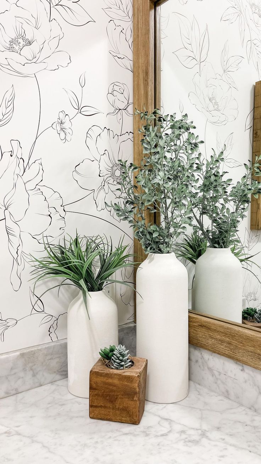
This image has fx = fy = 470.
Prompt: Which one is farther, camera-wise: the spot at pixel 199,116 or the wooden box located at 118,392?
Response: The spot at pixel 199,116

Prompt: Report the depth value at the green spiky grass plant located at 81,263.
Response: 35.5 inches

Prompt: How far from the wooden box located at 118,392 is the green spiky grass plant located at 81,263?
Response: 9.6 inches

